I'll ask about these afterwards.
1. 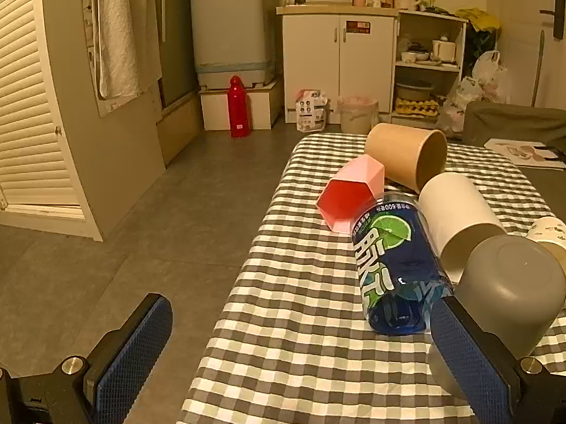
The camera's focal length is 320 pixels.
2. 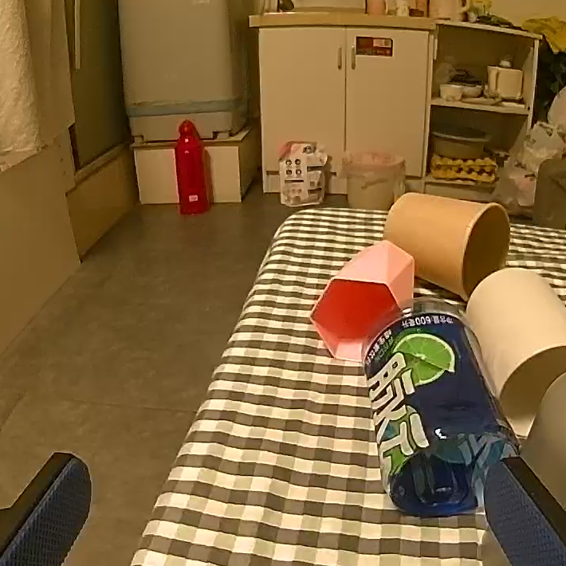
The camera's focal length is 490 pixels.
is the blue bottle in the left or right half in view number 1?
right
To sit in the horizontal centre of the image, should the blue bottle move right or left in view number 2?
left
